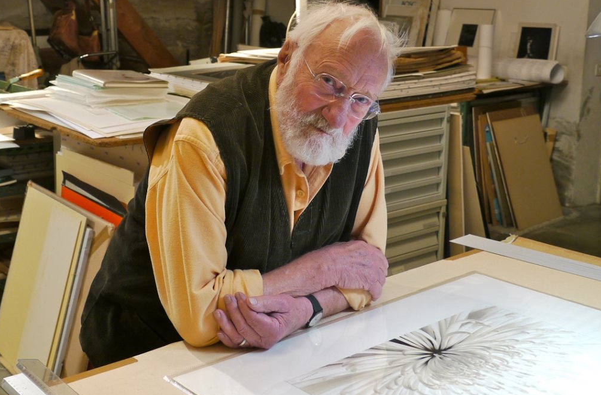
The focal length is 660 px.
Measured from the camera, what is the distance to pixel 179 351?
1.31 metres

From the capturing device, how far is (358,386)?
118cm

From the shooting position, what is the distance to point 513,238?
207 cm

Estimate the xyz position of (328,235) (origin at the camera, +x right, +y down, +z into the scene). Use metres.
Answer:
(0.07, 0.09, 1.58)

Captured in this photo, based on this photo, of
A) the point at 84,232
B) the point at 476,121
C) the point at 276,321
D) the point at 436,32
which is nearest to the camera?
the point at 276,321

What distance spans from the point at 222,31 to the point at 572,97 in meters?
2.71

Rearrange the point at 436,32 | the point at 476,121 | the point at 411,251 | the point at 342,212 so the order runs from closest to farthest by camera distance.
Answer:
the point at 342,212 → the point at 411,251 → the point at 476,121 → the point at 436,32

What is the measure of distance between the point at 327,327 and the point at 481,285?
18.8 inches

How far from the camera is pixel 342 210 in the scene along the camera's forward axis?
1568 millimetres

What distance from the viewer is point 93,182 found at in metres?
2.45

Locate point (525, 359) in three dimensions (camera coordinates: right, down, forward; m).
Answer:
(0.44, 0.32, 1.30)

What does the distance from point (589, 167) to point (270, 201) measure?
13.2 feet

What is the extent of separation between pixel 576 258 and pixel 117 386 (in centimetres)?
137

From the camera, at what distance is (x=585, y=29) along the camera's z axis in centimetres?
450

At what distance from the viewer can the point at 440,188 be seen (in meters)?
2.96

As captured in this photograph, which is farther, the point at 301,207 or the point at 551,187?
the point at 551,187

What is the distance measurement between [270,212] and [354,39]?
15.7 inches

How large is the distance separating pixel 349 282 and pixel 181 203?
1.47 feet

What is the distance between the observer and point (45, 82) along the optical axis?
440 cm

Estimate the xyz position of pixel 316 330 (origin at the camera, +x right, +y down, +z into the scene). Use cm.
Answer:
(4, 28, 141)

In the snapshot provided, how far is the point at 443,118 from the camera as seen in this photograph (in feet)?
9.52

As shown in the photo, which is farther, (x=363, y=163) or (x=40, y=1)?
(x=40, y=1)
